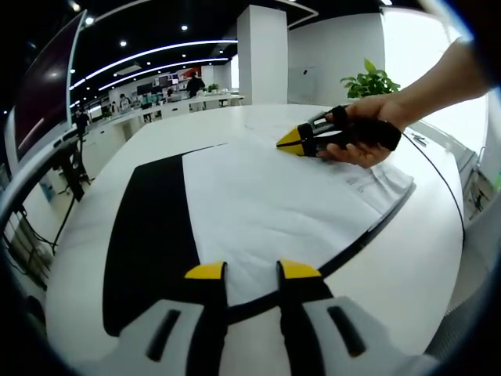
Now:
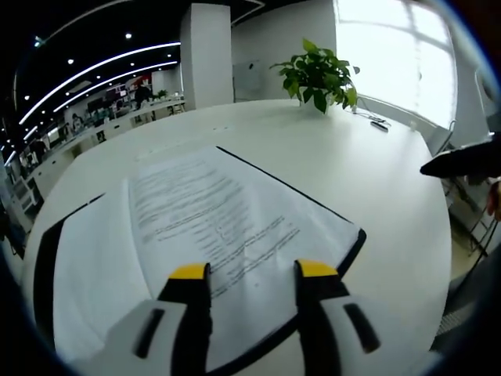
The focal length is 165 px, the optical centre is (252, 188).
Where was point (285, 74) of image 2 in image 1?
[350, 87]
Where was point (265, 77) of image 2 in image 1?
[318, 84]
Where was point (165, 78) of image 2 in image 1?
[215, 73]
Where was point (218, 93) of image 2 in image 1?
[273, 93]
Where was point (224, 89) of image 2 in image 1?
[279, 91]
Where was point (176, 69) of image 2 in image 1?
[226, 65]
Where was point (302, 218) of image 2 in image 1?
[388, 169]
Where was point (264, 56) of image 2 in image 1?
[318, 64]
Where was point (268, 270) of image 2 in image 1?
[385, 181]
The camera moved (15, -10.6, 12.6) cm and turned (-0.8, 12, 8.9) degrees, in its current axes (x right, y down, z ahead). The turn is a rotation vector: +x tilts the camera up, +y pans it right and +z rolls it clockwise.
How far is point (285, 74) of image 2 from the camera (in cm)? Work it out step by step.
Same point in image 1: (350, 87)
Lens distortion: too large to triangulate
Depth: about 63.1 cm
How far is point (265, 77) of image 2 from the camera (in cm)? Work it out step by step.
Same point in image 1: (318, 84)
Lens distortion: too large to triangulate
Depth: about 248.8 cm
